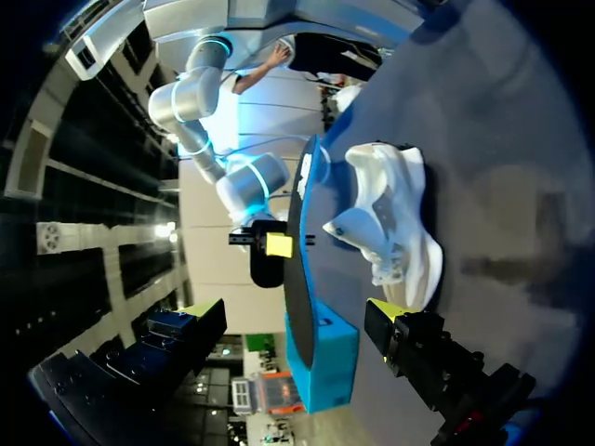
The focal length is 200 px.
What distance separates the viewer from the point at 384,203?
23.2cm

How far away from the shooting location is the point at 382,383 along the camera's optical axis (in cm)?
31.5

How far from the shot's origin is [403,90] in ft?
0.894

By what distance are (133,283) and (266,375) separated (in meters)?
4.470

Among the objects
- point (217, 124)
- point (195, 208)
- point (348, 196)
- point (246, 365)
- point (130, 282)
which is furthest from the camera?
point (246, 365)

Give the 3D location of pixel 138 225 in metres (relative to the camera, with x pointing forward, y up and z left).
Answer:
(4.315, 0.065, 4.542)

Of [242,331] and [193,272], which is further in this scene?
[242,331]

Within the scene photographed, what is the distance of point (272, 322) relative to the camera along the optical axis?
2605mm

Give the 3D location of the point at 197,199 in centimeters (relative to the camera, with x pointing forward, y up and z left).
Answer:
(208.2, 33.1, 115.1)

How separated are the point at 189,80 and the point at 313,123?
236.0 cm

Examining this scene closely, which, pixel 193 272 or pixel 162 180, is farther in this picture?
pixel 162 180

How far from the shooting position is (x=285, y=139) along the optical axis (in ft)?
7.247

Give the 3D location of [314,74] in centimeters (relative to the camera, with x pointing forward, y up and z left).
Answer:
(204.2, 204.7, -25.0)

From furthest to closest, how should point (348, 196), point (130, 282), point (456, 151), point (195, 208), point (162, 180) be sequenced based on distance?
point (162, 180)
point (130, 282)
point (195, 208)
point (348, 196)
point (456, 151)

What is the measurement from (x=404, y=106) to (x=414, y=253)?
27.4cm

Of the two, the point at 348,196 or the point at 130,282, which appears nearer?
the point at 348,196

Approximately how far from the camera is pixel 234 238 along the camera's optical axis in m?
0.277

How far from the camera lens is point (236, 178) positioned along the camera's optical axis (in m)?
0.422

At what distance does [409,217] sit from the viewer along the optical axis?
238 mm

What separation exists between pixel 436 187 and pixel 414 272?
0.137m

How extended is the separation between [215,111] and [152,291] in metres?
6.482

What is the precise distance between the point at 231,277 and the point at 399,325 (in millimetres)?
2539

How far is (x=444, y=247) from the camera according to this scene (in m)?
0.230
